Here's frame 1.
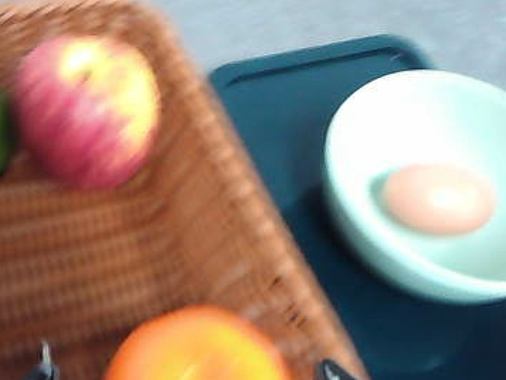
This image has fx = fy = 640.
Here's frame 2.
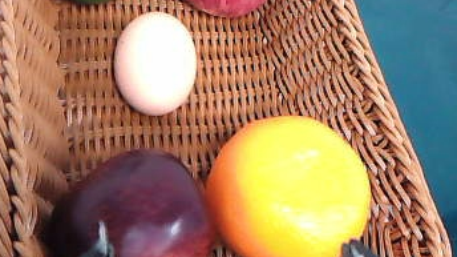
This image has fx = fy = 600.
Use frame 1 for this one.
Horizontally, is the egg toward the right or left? right
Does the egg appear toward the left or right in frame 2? left
